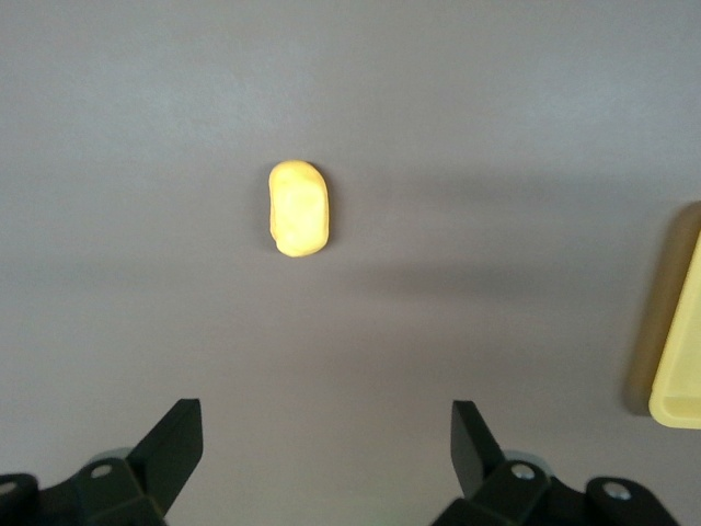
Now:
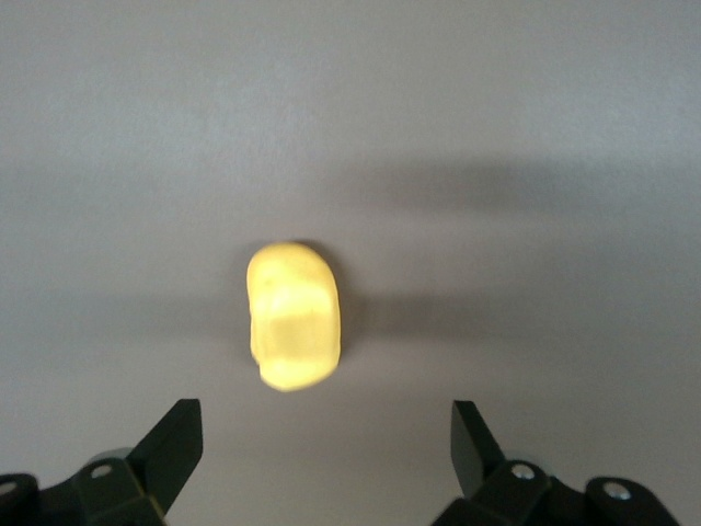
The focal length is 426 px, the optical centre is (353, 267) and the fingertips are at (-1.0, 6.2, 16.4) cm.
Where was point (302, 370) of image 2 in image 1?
[304, 242]
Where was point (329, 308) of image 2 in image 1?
[322, 202]
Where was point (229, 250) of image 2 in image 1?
[256, 167]
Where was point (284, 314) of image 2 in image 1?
[294, 204]
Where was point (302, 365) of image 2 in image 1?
[305, 238]
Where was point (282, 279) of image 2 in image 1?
[293, 180]
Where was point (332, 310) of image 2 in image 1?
[324, 203]
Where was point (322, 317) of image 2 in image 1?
[319, 206]
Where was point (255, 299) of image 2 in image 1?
[275, 192]
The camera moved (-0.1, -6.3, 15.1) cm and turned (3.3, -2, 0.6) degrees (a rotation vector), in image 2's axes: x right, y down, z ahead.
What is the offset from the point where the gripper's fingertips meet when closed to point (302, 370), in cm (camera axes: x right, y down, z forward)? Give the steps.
Same point in image 1: (304, 242)
Lens distortion: small
Corrected for the turn = (304, 242) rotated by (-3.3, 2, -0.6) degrees = (319, 267)
Disparity in y = 267 − 370 = -103 px
Pixels from centre = 267 − 267 = 0 px
Depth = (focal length × move down − pixels from centre × move ahead) / disparity = (426 × (-6.3) − 0 × 15.1) / (-103) = (-2683.8 − 0) / (-103) = -2683.8 / (-103) = 26.1 cm
Right of the camera = (x − centre x) × depth / focal length = (302 − 353) × 26.1 / 426 = -3.1 cm
Down from the camera = (y − centre y) × depth / focal length = (370 − 267) × 26.1 / 426 = 6.3 cm
From the fingertips = (right, down, depth) − fingertips = (-3.1, 6.3, 26.1) − (-1.0, 6.2, 16.4) = (-2.1, 0.1, 9.7) cm
Would closing now pinch that exact spot? no
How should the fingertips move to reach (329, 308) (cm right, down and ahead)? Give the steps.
Same point in image 1: (322, 202)
Lens distortion: small
Corrected for the turn = (322, 202) rotated by (-3.3, 2, -0.6) degrees = (337, 227)
Disparity in y = 227 − 308 = -81 px
Pixels from centre = 227 − 267 = -40 px
Depth = (focal length × move down − pixels from centre × move ahead) / disparity = (426 × (-6.3) − (-40) × 15.1) / (-81) = (-2683.8 − (-604)) / (-81) = -2079.8 / (-81) = 25.7 cm
Right of the camera = (x − centre x) × depth / focal length = (329 − 353) × 25.7 / 426 = -1.4 cm
Down from the camera = (y − centre y) × depth / focal length = (308 − 267) × 25.7 / 426 = 2.5 cm
From the fingertips = (right, down, depth) − fingertips = (-1.4, 2.5, 25.7) − (-1.0, 6.2, 16.4) = (-0.4, -3.7, 9.3) cm
Would closing now pinch that exact spot? no
